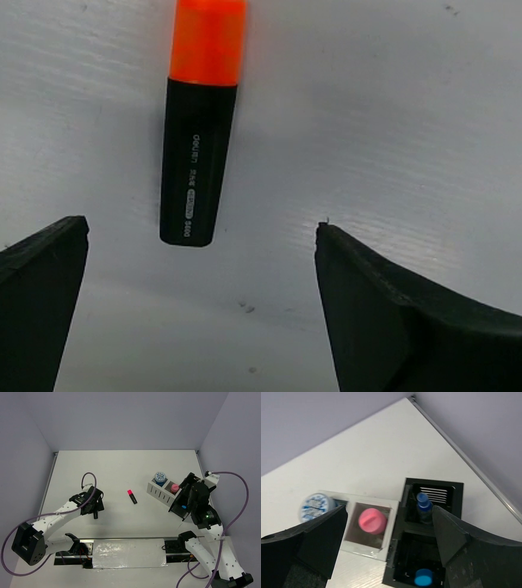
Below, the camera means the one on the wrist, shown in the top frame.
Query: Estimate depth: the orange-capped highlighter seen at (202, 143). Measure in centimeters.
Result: About 18.6 cm.
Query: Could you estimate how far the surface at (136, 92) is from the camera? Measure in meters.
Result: About 0.188 m.
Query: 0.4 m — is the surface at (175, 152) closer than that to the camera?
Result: Yes.
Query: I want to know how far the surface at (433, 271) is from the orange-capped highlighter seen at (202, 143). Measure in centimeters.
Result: About 13.4 cm.
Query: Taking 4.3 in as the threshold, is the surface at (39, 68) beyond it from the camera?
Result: Yes.
